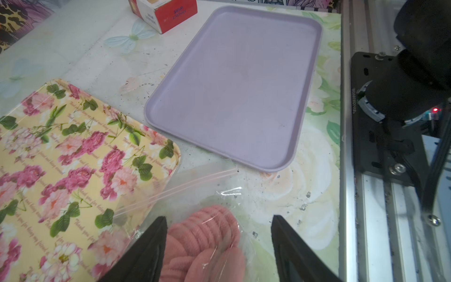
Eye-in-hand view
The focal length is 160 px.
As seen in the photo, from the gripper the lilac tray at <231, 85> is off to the right.
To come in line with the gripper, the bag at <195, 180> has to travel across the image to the right.
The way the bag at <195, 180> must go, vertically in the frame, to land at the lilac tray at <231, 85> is up.
